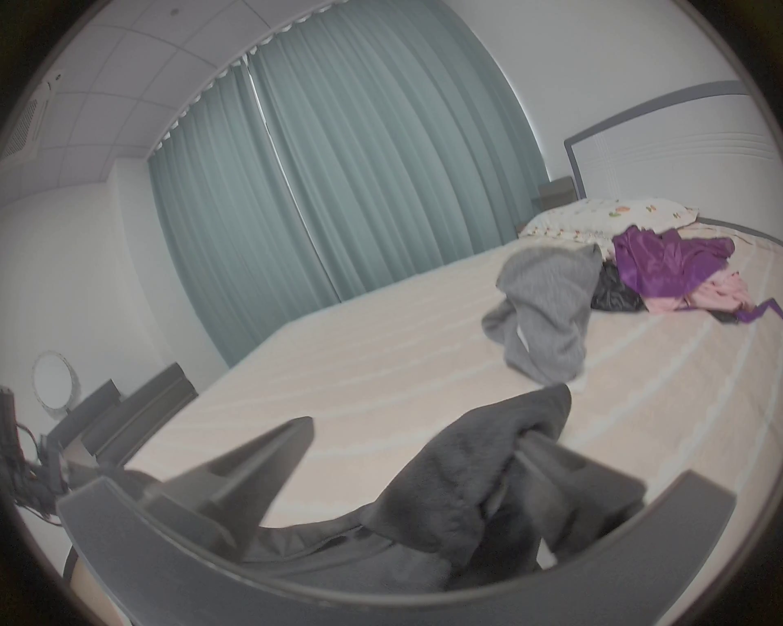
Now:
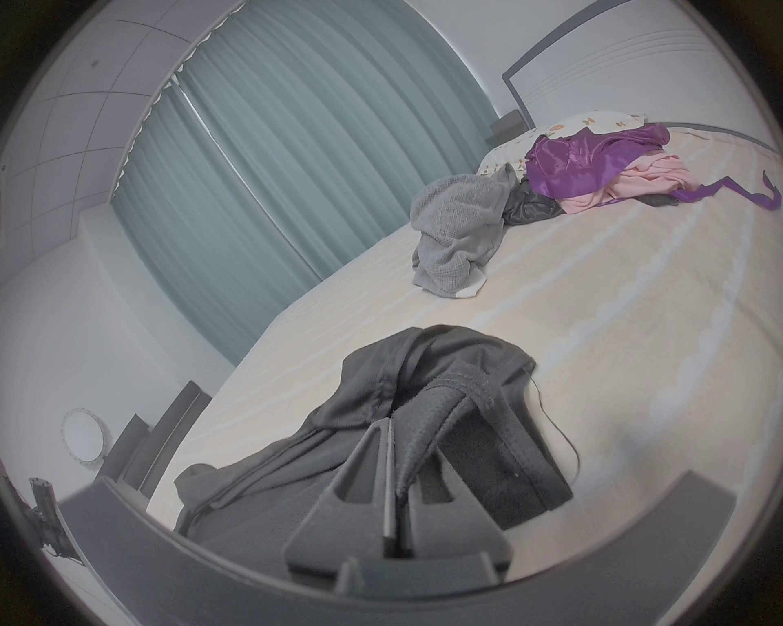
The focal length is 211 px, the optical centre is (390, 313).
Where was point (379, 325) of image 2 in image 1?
[455, 398]
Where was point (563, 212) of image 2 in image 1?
[646, 309]
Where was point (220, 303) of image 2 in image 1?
[227, 293]
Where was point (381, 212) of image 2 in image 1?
[416, 245]
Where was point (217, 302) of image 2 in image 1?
[224, 291]
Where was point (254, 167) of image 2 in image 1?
[301, 167]
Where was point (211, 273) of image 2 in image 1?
[227, 260]
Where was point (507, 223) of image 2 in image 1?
[592, 306]
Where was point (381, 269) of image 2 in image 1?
[429, 314]
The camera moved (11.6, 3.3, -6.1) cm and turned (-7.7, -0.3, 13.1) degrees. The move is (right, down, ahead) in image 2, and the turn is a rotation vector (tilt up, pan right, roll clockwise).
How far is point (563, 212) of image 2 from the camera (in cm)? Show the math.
Same point in image 1: (646, 309)
Lens distortion: too large to triangulate
Depth by eye ≈ 24.4 cm
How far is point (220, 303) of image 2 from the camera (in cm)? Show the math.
Same point in image 1: (227, 293)
Lens distortion: too large to triangulate
Depth by eye ≈ 165.6 cm
